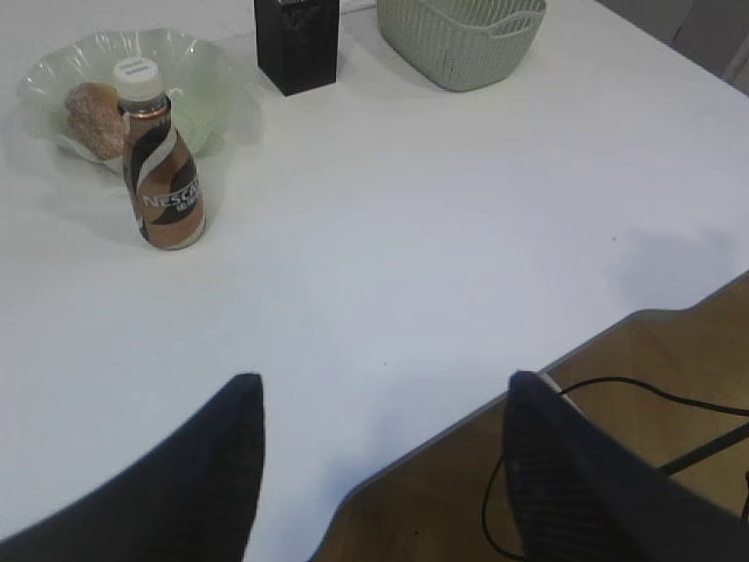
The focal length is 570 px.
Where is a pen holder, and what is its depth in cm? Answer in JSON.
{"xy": [297, 29], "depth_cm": 63.8}
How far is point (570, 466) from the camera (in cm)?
8.5
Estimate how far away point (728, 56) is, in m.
1.741
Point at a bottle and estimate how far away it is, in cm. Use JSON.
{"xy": [159, 170], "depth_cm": 45.1}
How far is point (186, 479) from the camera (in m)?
0.079
